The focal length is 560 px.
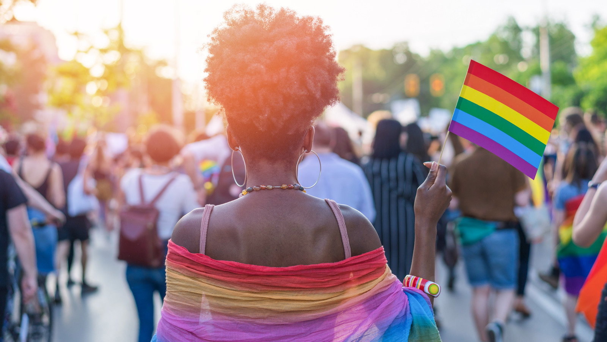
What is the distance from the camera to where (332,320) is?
177 centimetres

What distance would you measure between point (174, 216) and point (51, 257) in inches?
74.4

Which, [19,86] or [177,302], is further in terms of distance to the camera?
[19,86]

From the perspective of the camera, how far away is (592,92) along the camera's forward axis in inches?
1572

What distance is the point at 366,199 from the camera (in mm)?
4586

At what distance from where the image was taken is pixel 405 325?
1855mm

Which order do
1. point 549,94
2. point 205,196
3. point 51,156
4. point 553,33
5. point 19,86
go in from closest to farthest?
point 205,196, point 51,156, point 549,94, point 19,86, point 553,33

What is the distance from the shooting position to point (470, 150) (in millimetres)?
5598

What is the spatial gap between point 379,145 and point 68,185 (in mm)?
5026

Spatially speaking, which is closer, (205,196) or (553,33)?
(205,196)

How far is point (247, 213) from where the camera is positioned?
5.86 ft

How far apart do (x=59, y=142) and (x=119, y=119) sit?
50.3m

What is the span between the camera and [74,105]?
19.9 m

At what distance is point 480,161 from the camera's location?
16.8 feet

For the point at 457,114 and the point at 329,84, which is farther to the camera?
the point at 457,114

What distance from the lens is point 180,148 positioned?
493 cm

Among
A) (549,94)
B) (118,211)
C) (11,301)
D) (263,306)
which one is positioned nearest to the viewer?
(263,306)

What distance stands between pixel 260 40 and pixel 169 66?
2558 inches

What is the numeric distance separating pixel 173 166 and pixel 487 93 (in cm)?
510

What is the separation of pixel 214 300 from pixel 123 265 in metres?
8.45

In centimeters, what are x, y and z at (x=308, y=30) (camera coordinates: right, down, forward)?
(2, -46, 183)

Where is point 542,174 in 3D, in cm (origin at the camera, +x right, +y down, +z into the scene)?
(367, 6, 859)

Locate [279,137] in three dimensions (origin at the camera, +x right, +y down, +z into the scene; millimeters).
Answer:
(-80, -108, 1834)
